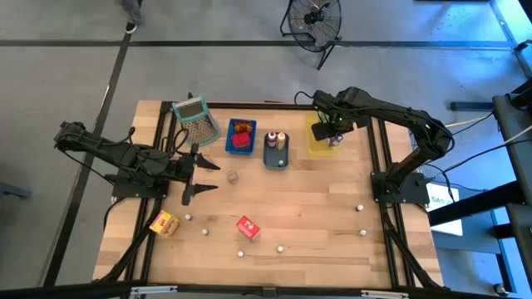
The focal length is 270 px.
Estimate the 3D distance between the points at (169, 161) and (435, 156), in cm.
72.5
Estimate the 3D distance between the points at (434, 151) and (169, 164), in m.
0.710
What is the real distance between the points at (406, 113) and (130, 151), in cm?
74.6
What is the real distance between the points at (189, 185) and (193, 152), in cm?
10.0
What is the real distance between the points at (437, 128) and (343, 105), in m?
0.249
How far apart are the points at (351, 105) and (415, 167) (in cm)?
29.3
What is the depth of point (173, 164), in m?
0.751
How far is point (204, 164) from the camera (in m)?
0.801
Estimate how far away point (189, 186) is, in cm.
75.0
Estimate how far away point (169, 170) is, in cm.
74.2
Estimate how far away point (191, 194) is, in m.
0.732
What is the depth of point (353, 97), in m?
0.739
